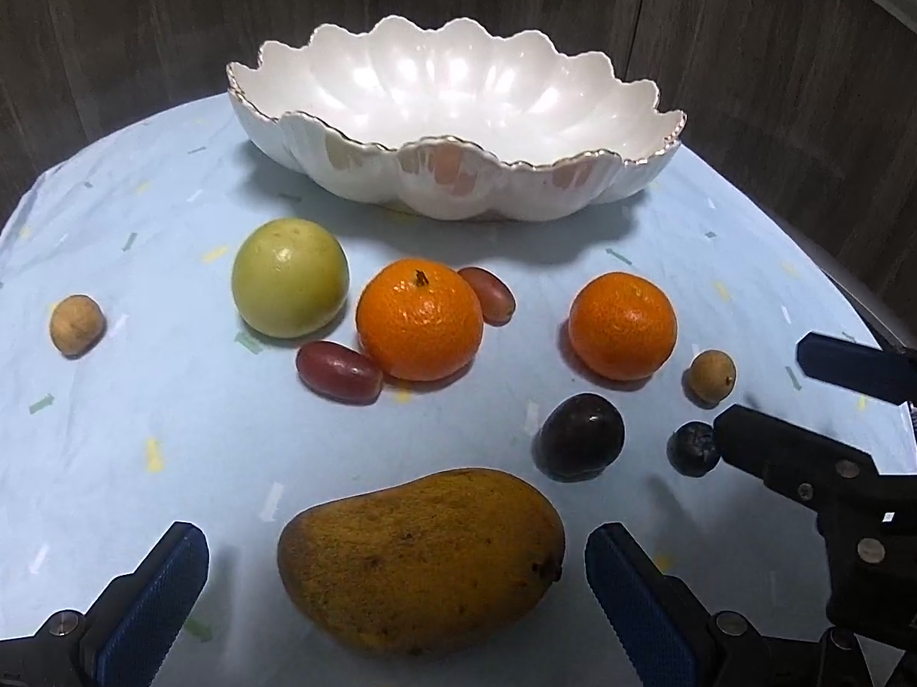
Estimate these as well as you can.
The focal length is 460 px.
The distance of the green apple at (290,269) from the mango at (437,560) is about 4.4 inches.
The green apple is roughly 1.8 inches across.
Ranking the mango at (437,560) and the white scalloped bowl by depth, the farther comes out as the white scalloped bowl.
